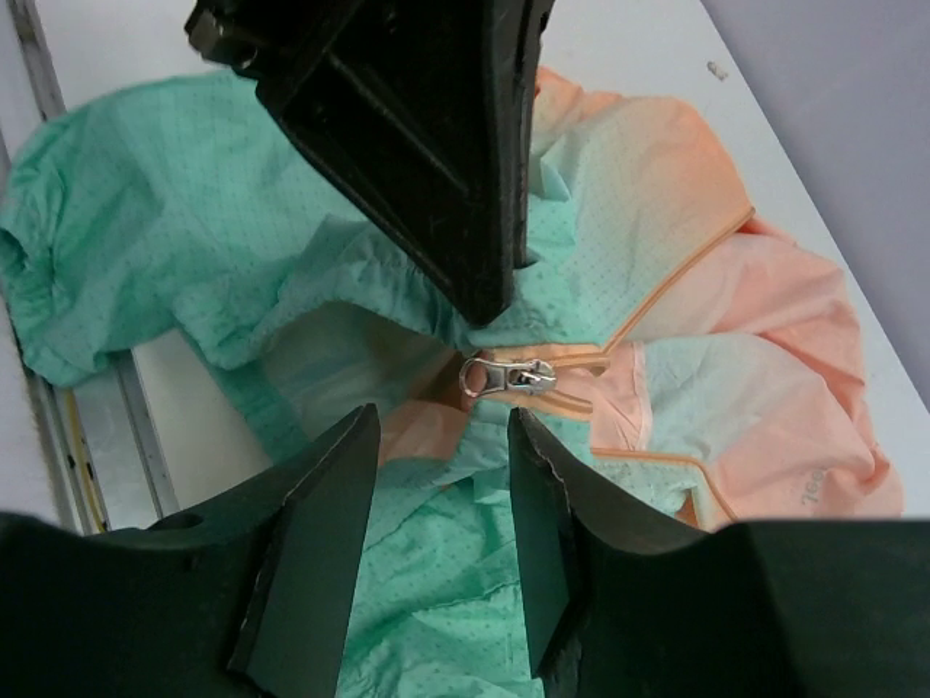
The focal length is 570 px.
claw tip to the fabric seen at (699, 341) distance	29.4 centimetres
